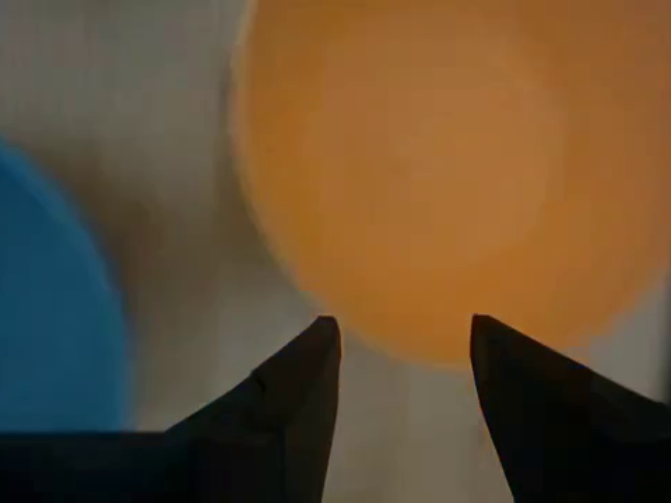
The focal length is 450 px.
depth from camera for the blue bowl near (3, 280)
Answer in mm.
Estimated at 181 millimeters.
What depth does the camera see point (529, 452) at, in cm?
About 7.5 centimeters.
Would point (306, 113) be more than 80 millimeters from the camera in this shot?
Yes
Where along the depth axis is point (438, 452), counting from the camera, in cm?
Its depth is about 22.8 centimeters.
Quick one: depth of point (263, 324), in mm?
It's roughly 203 millimeters from the lens.
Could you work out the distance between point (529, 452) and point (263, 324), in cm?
My estimate is 14.4 centimeters.
